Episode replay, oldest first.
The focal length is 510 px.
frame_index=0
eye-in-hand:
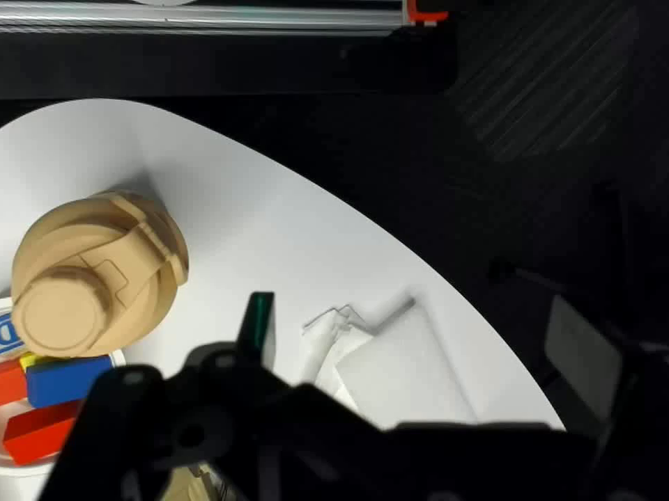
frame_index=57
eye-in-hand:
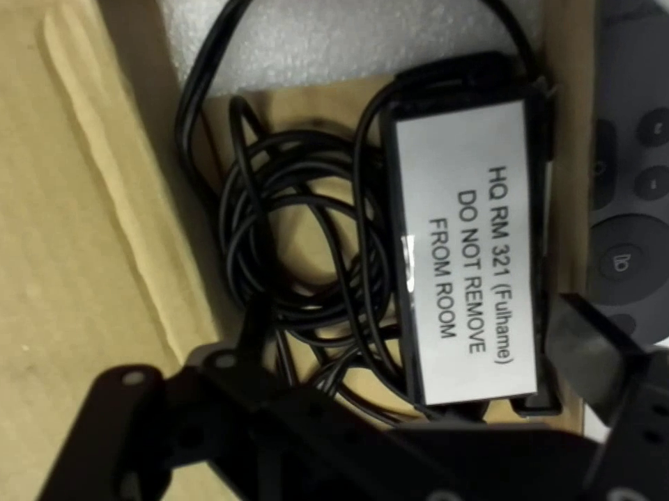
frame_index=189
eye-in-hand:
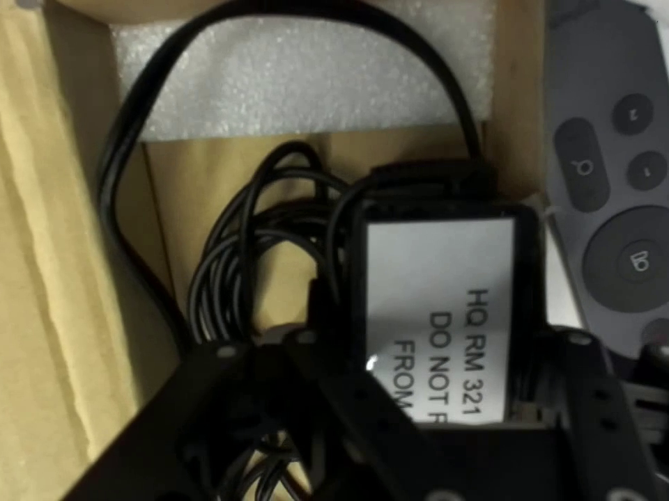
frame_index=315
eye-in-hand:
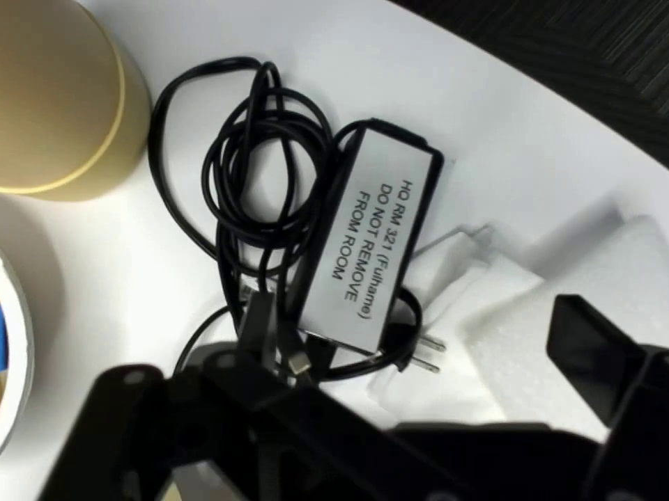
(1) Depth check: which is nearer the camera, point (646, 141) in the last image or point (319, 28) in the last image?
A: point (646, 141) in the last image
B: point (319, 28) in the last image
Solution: B: point (319, 28) in the last image
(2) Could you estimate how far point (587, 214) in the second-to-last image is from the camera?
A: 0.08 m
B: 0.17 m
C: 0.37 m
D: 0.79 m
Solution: B: 0.17 m
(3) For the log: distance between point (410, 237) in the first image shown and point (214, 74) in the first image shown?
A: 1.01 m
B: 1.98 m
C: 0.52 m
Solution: A: 1.01 m
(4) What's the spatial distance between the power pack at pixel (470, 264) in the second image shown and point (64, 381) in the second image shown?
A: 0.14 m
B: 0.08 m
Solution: A: 0.14 m
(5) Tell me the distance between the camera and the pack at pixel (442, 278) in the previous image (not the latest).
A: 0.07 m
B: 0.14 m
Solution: B: 0.14 m
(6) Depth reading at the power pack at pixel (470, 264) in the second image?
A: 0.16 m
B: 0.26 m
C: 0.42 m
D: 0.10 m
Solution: A: 0.16 m
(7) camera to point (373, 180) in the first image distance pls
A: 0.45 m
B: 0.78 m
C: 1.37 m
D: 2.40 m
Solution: C: 1.37 m
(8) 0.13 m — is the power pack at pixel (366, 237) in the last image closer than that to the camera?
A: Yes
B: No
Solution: B: No
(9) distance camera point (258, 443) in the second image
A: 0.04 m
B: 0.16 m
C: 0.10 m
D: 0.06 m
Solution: C: 0.10 m
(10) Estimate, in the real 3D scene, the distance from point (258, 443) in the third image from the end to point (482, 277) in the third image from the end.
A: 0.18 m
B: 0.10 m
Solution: B: 0.10 m
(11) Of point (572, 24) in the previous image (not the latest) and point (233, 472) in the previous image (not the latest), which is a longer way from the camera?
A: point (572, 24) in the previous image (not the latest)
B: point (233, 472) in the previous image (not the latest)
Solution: A: point (572, 24) in the previous image (not the latest)
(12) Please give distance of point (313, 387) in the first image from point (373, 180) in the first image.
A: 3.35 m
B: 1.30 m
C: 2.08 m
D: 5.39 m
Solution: B: 1.30 m
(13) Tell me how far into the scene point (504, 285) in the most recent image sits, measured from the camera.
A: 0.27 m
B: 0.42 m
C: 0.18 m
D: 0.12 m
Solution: A: 0.27 m
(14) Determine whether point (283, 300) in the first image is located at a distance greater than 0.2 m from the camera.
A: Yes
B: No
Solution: A: Yes
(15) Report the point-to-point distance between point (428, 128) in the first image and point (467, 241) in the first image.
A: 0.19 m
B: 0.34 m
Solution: B: 0.34 m
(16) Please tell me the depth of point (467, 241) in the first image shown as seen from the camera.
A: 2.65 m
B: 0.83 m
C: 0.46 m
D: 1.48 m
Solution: D: 1.48 m
